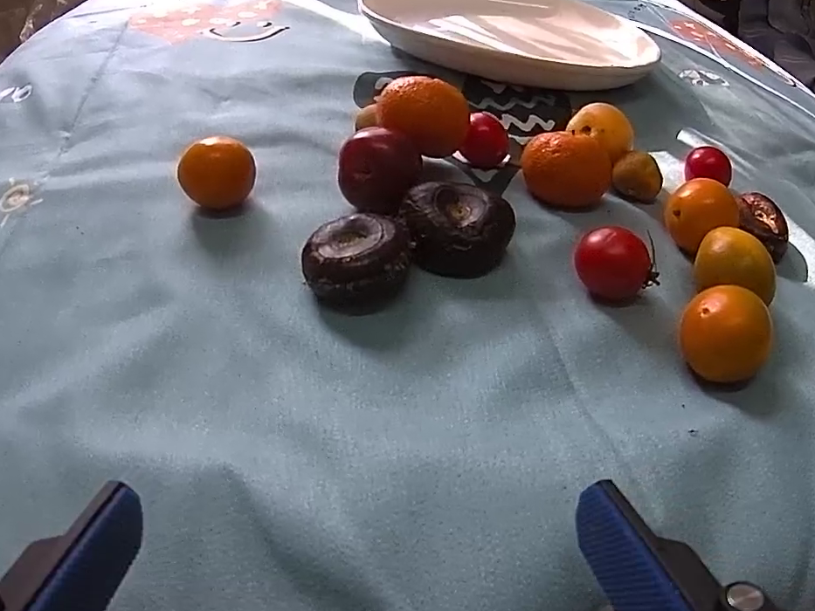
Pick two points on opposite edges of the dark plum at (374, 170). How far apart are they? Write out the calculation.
Actual span ~ 3.9 cm
Edge pixels: (349, 203), (402, 134)
Span in the image = sqrt((402 - 349)**2 + (203 - 134)**2) = 87 px
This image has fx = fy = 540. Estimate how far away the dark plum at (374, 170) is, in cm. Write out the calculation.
Depth = focal length * actual span / span in the image = 540 * 3.9 / 87 = 24.2 cm
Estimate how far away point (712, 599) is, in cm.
6.5
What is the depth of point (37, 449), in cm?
15.3
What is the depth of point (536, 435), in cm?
15.3
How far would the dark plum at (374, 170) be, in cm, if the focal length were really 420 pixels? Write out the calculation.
Depth = focal length * actual span / span in the image = 420 * 3.9 / 87 = 18.8 cm
